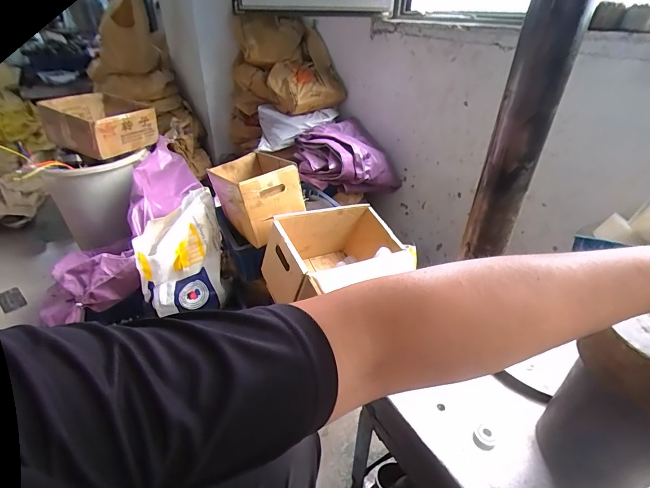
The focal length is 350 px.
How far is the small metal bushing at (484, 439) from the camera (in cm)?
52.4
